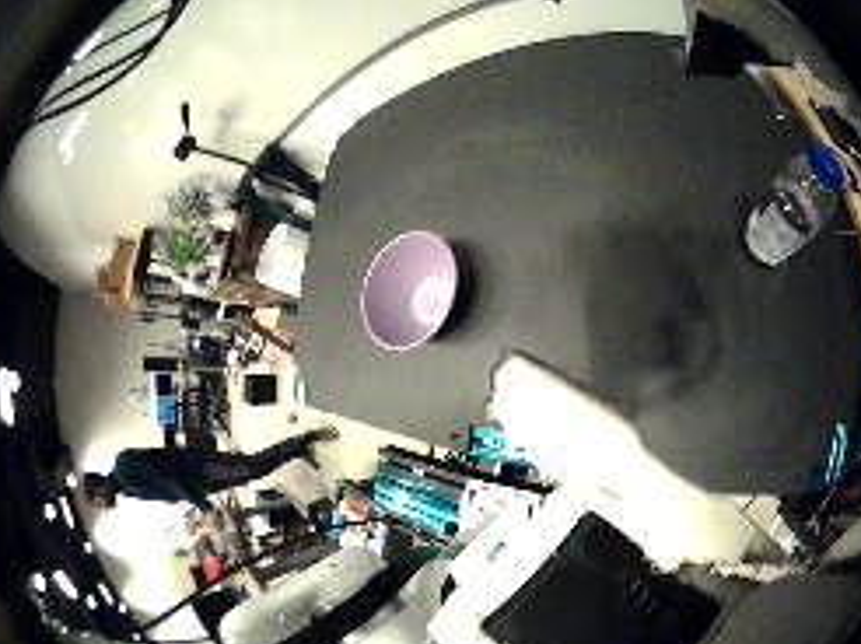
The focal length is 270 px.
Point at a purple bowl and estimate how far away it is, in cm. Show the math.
Pixel: (411, 285)
Endpoints: (362, 290), (453, 290)
Apparent size = 453 − 362 = 91 px
Physical size ≈ 15.3 cm
Distance = focal length × physical size / apparent size = 270 × 15.3 / 91 = 45.4 cm
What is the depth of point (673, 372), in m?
0.266
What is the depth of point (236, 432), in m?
3.246
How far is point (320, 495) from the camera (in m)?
2.015
